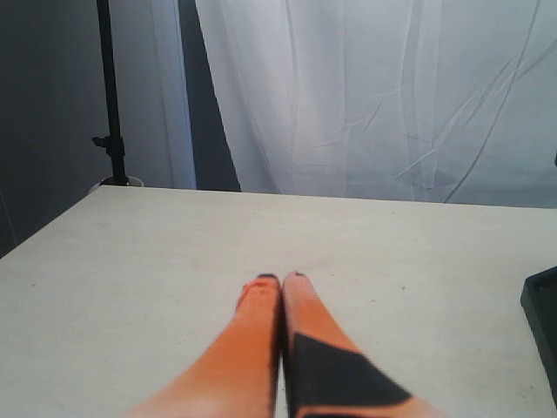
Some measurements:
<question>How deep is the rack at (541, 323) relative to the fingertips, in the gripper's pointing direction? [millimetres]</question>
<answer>About 237 millimetres</answer>
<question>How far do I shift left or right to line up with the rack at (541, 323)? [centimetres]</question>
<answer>Right 24.8 centimetres</answer>
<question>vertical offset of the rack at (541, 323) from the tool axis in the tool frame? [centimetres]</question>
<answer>Down 19.0 centimetres</answer>
